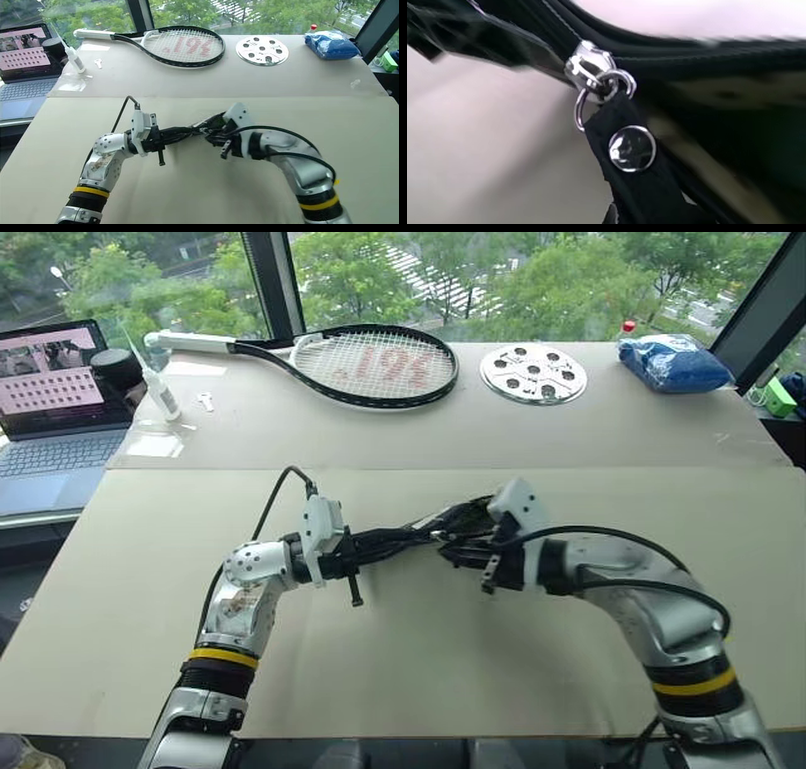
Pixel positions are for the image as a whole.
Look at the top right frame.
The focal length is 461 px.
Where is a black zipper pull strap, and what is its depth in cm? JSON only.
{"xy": [640, 171], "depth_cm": 7.7}
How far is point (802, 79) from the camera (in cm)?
7.0
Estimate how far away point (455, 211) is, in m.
0.189
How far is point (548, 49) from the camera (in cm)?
9.5
